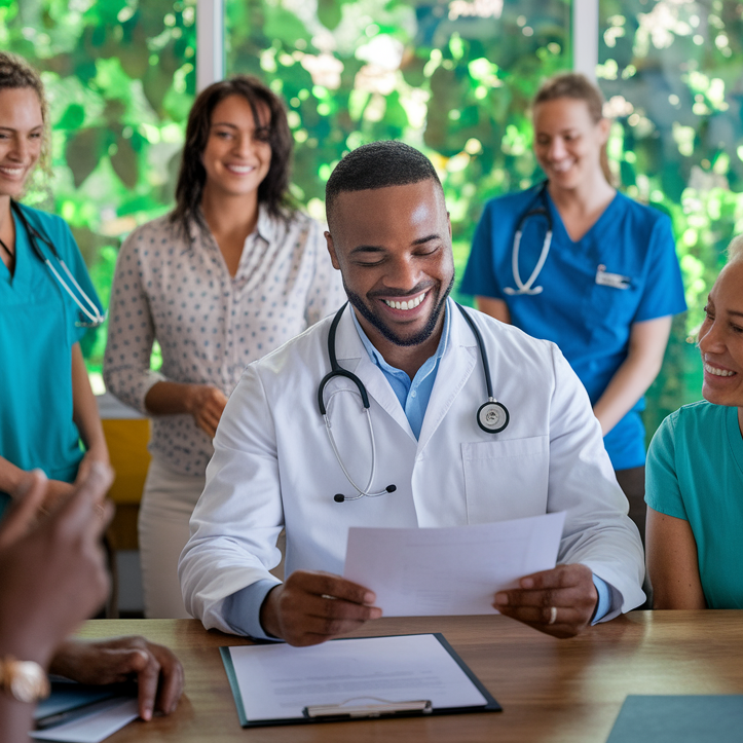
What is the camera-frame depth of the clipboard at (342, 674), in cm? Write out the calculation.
Edges: (231, 690), (474, 674)
Actual span across the line of sight ≈ 30.4 cm
Apparent span = √((474 - 231)² + (690 - 674)²) = 244 px
Focal length ≈ 1030 px
Depth = focal length × actual span / apparent span = 1030 × 30.4 / 244 = 128.3 cm
